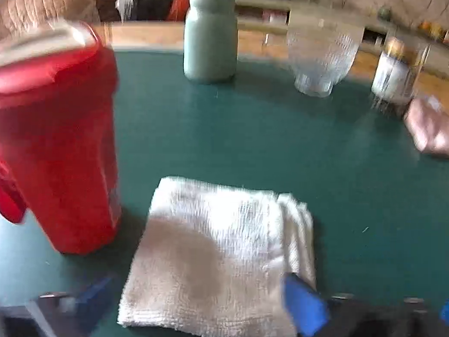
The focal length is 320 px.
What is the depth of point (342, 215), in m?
0.286
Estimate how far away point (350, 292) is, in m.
0.229
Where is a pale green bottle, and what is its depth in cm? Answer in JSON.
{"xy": [210, 41], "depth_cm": 42.7}
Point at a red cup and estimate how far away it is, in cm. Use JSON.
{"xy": [46, 143], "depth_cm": 15.6}
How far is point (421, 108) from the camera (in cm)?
39.2
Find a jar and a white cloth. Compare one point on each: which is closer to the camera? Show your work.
Jar: pixel (397, 74), depth ≈ 38.0 cm
White cloth: pixel (219, 259), depth ≈ 23.2 cm
Depths: 23.2 < 38.0
Closer: white cloth
